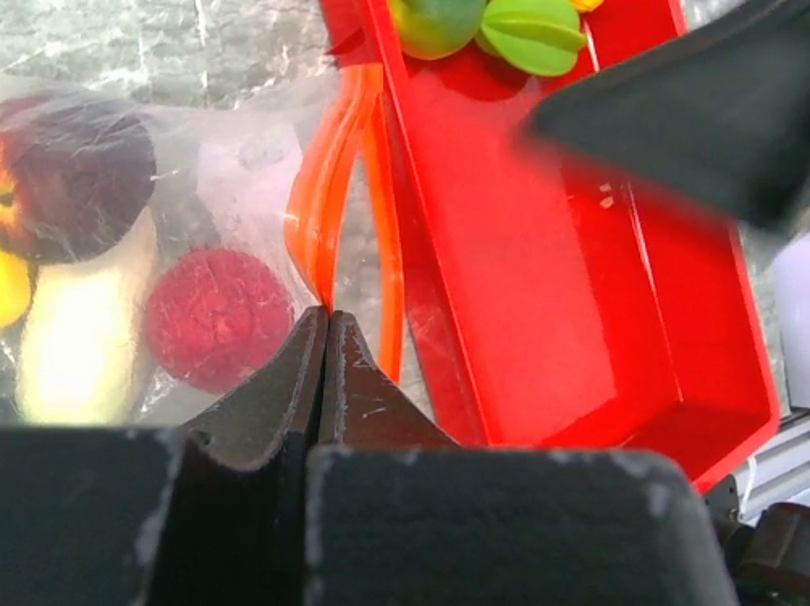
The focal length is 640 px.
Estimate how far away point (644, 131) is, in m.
0.181
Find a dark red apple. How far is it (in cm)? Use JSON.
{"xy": [60, 164], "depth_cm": 27.3}
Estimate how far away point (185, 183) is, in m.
0.311
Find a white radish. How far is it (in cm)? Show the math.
Pixel: (81, 374)
Endpoints: (31, 309), (140, 321)
Size in the image = √((140 − 31)² + (321 − 309)²) = 110 px
Physical size ≈ 4.5 cm
Distance from the camera = focal length × physical size ÷ size in the image = 640 × 4.5 ÷ 110 = 26.2 cm
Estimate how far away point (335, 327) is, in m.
0.131
